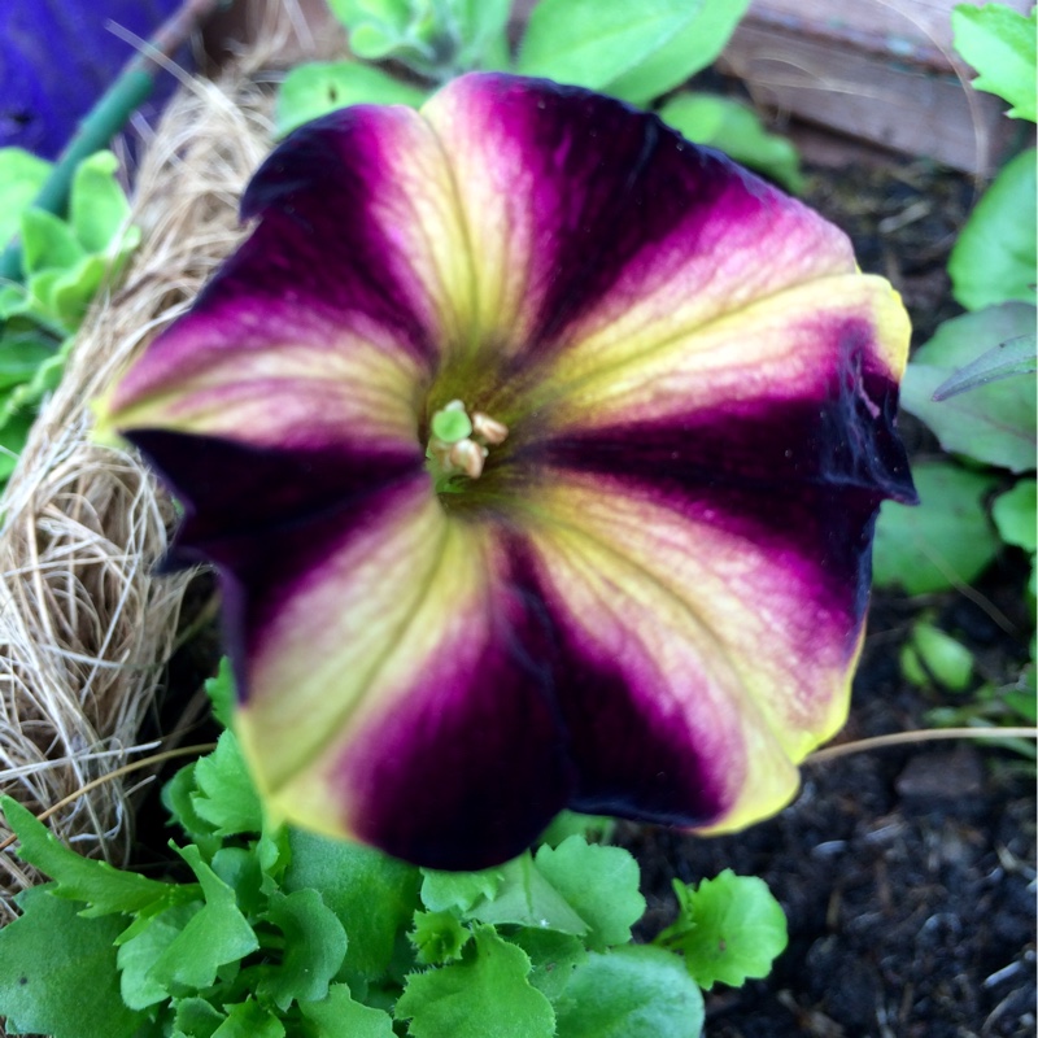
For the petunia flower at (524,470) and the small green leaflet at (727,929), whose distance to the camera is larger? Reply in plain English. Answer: The small green leaflet, I'd say.
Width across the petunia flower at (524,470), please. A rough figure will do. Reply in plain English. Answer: Around 7 cm across.
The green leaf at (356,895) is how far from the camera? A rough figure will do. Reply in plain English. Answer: Maybe 17 cm.
